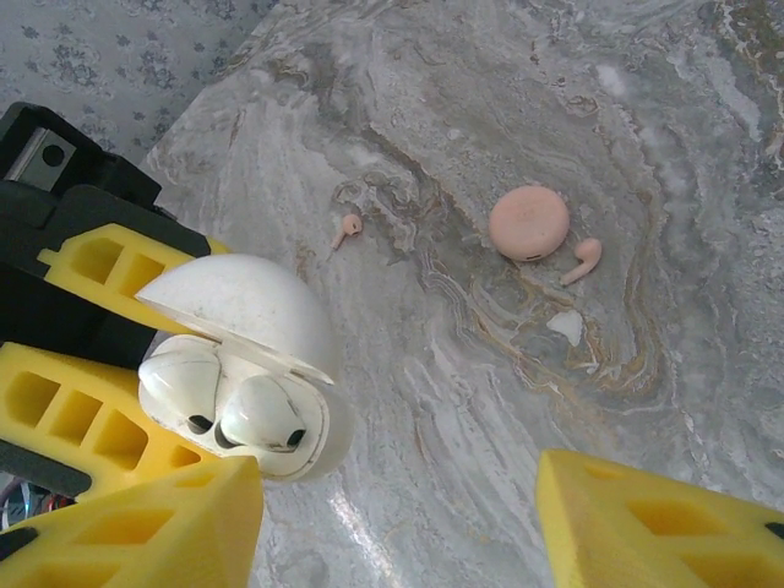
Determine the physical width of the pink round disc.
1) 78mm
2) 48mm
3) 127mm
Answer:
2) 48mm
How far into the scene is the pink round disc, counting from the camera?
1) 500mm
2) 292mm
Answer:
2) 292mm
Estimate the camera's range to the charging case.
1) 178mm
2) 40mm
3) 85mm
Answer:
3) 85mm
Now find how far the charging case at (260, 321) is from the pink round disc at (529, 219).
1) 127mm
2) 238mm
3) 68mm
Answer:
2) 238mm
